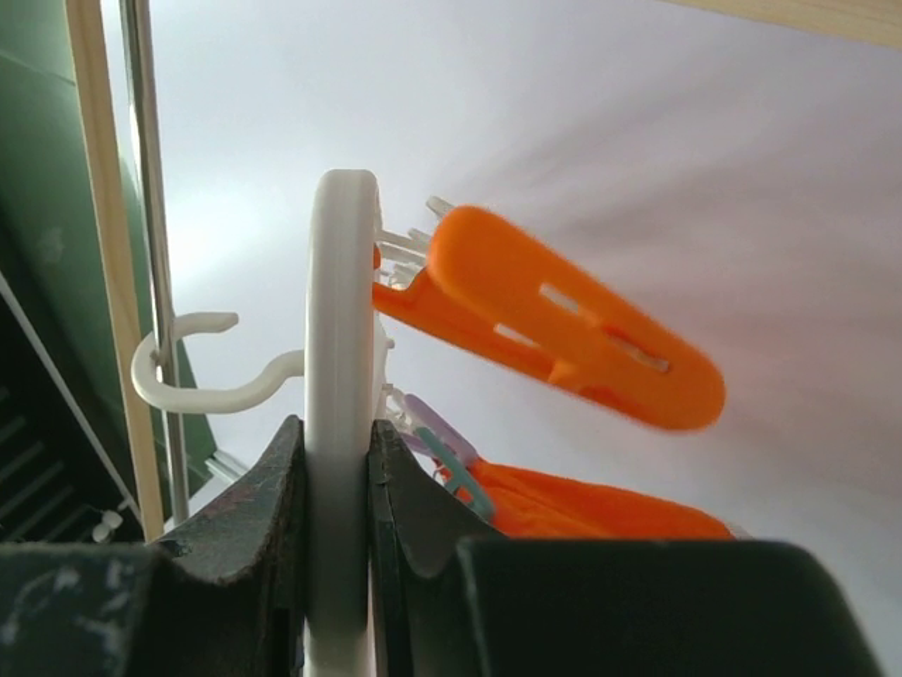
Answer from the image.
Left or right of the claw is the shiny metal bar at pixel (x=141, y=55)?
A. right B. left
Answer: B
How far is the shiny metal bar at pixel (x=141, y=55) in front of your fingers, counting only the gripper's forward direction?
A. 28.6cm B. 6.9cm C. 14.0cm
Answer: C
